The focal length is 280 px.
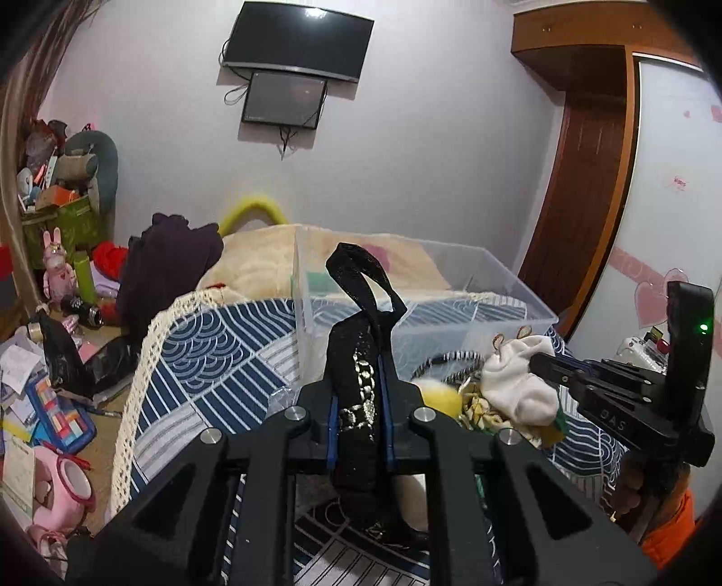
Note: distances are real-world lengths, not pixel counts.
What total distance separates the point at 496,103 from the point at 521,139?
0.37 metres

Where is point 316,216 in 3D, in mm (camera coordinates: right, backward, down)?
(-262, -1549, -434)

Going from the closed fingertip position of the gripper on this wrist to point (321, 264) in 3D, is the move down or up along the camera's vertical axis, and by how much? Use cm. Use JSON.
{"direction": "up", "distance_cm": 6.6}

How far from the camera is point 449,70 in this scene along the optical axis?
1262 millimetres

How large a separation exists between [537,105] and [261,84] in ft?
6.62

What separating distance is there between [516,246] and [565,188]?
702 mm

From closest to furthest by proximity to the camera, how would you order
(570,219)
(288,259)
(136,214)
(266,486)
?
(266,486)
(288,259)
(136,214)
(570,219)

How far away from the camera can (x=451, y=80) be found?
1.31m

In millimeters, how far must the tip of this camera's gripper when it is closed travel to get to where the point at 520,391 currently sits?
129

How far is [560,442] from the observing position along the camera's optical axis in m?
0.20

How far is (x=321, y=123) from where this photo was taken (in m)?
1.28

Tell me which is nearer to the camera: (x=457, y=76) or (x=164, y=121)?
(x=164, y=121)

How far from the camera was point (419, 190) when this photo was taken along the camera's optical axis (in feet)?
5.41

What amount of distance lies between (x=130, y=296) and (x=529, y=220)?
8.564 ft

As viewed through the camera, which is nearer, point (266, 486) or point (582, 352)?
point (266, 486)

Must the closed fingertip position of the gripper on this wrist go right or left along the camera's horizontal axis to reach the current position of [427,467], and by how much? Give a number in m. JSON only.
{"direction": "right", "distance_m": 0.018}

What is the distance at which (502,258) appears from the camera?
216.0cm

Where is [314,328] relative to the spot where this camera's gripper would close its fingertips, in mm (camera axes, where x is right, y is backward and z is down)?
(-28, -37, -12)

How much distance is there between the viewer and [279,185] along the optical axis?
139.1 cm

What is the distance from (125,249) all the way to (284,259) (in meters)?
0.67

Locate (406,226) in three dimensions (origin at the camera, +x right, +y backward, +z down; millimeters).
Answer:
(290, -1750, -423)

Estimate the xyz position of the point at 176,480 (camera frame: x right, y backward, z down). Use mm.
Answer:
(-47, -46, 48)

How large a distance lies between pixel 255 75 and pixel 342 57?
46.1 cm

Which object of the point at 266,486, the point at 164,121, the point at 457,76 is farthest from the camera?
the point at 457,76

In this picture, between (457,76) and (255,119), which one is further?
(457,76)

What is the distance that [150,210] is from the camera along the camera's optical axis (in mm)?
1188

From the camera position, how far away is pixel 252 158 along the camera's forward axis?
49.98 inches
